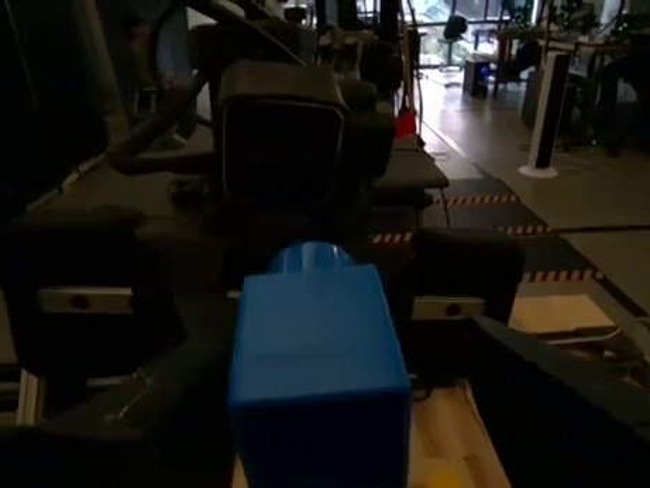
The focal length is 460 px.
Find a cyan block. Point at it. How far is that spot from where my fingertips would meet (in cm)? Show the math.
Where the fingertips would meet: at (359, 334), depth ≈ 10.9 cm
Cyan block: at (319, 378), depth ≈ 7.7 cm
Ahead = object depth - fingertip depth = 7.7 - 10.9 = -3.2 cm
Right of the fingertips ≈ -1.0 cm
Down from the fingertips ≈ 0.2 cm
Distance = √(ahead² + right² + down²) = √((-3.2)² + (-1.0)² + 0.2²) = 3.4 cm
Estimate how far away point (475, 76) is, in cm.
521.0
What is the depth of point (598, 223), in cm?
290.9
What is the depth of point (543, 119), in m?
3.650
